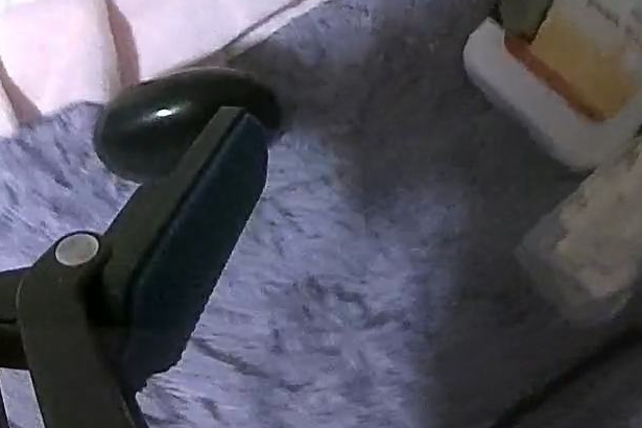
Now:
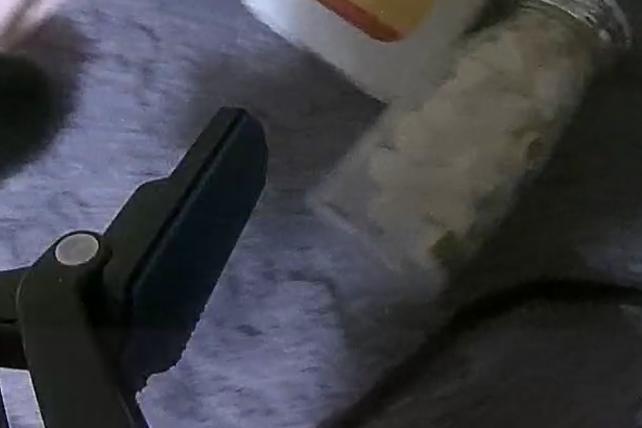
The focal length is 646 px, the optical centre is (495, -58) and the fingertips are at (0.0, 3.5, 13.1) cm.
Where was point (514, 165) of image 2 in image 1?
out of view
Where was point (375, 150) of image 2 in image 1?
[566, 209]
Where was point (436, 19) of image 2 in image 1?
[630, 110]
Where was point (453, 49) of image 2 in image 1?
[638, 135]
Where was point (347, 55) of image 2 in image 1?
[556, 127]
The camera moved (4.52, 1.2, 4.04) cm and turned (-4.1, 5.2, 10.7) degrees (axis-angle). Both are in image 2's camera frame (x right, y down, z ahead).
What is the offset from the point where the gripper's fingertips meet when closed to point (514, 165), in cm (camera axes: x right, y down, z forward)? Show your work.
Same point in image 1: out of view, so can't triangulate
Depth ≈ 12.3 cm
Right of the camera ≈ 0.4 cm
Down from the camera ≈ 4.4 cm
Offset = (right, down, depth) - fingertips = (0.4, 4.4, 12.3) - (0.0, 3.5, 13.1) = (0.4, 0.9, -0.8) cm
Between the fingers? yes
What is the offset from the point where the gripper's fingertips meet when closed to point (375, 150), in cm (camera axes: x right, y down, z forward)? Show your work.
Same point in image 1: (566, 209)
Lens distortion: too large to triangulate
Depth ≈ 12.4 cm
Right of the camera ≈ -2.4 cm
Down from the camera ≈ 4.2 cm
Offset = (right, down, depth) - fingertips = (-2.4, 4.2, 12.4) - (0.0, 3.5, 13.1) = (-2.4, 0.7, -0.7) cm
Between the fingers? maybe
